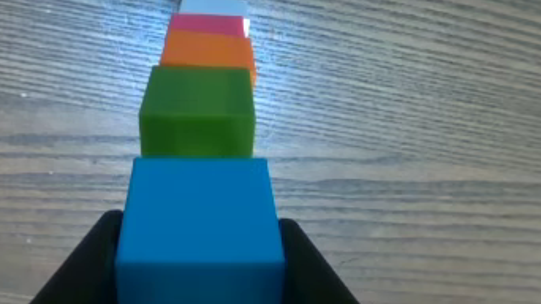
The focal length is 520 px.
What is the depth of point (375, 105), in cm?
22.4
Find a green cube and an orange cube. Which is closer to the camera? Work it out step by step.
Green cube: at (196, 111), depth ≈ 11.3 cm
Orange cube: at (193, 48), depth ≈ 14.2 cm
Comparison: 11.3 < 14.2
Answer: green cube
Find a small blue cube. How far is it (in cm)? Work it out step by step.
Position in the image: (201, 247)
Edges: (116, 261), (283, 261)
Apparent size = 283 - 116 = 167 px
True size ≈ 2.5 cm
Distance from the camera = focal length × true size / apparent size = 520 × 2.5 / 167 = 7.8 cm
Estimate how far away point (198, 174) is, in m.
0.092
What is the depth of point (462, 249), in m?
0.255
